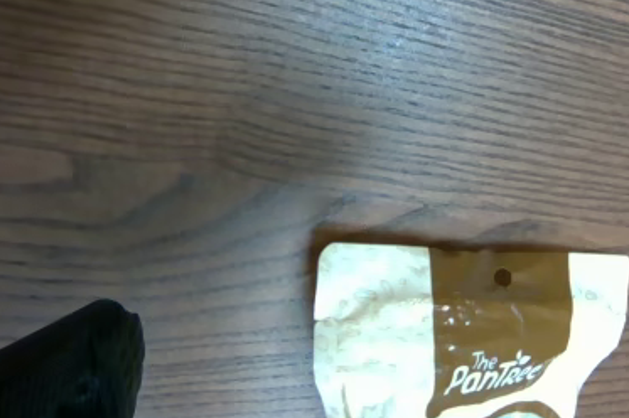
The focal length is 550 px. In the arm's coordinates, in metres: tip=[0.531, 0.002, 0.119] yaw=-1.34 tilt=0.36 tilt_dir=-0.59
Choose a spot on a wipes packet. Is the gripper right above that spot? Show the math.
Wipes packet: pixel (466, 336)
Where the gripper would land: (310, 162)
Gap right in the picture ≈ 0.053 m
Gap up in the picture ≈ -0.063 m
Picture right, in the arm's axes = (cos(yaw), sin(yaw)) = (cos(-1.34), sin(-1.34)) = (0.229, -0.973)
Picture up, in the arm's axes = (-sin(yaw), cos(yaw)) = (0.973, 0.229)
Move = gap right × picture right + gap up × picture up = 0.053 × (0.229, -0.973) + (-0.063) × (0.973, 0.229) = (-0.049, -0.066) m
Target = tip + move = (0.531, 0.002) + (-0.049, -0.066) = (0.482, -0.064) m
Length of the move = √((-0.049)² + (-0.066)²) = 0.082 m
Lined up (within 0.02 m)? 0.082 ≥ 0.02, so no
